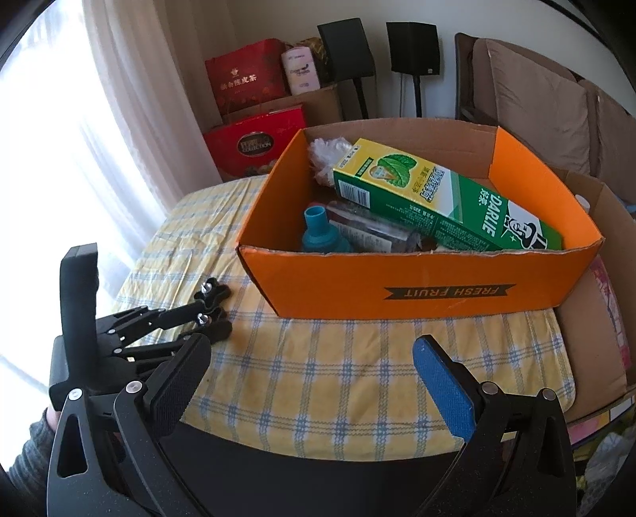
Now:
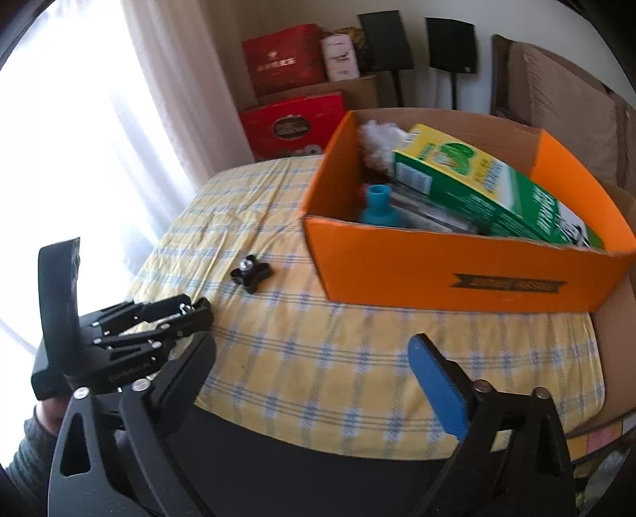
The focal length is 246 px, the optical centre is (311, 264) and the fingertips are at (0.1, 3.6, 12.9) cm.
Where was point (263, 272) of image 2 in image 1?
[222, 293]
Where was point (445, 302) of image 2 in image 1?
[389, 312]
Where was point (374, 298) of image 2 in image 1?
[318, 313]
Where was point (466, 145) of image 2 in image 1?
[407, 155]
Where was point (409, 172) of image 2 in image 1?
[349, 188]
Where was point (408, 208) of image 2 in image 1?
[350, 224]
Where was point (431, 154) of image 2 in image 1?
[369, 169]
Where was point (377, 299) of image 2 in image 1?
[321, 313]
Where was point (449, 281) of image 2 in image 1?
[383, 295]
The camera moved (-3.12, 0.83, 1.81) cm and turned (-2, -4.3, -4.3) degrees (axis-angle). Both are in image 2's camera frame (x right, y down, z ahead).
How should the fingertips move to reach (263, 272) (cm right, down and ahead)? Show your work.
Match in image 1: (222, 293)
Lens distortion: too large to triangulate
Estimated depth ≈ 24.0 cm
Right of the camera = (x − centre x) × depth ÷ focal length = (263 − 311) × 24.0 ÷ 246 = -4.7 cm
Down from the camera = (y − centre y) × depth ÷ focal length = (272 − 264) × 24.0 ÷ 246 = 0.8 cm
Offset = (right, down, depth) − fingertips = (-4.7, 0.8, 24.0) − (0.1, 3.6, 12.9) = (-4.8, -2.8, 11.1) cm
If I closed now, would that point be between the fingertips? no
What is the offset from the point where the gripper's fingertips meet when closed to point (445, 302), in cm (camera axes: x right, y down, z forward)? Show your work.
Match in image 1: (389, 312)
Lens distortion: too large to triangulate
Estimated depth ≈ 16.6 cm
Right of the camera ≈ 10.3 cm
Down from the camera ≈ 2.9 cm
Offset = (right, down, depth) − fingertips = (10.3, 2.9, 16.6) − (0.1, 3.6, 12.9) = (10.2, -0.7, 3.7) cm
If I closed now, would that point be between the fingertips? no
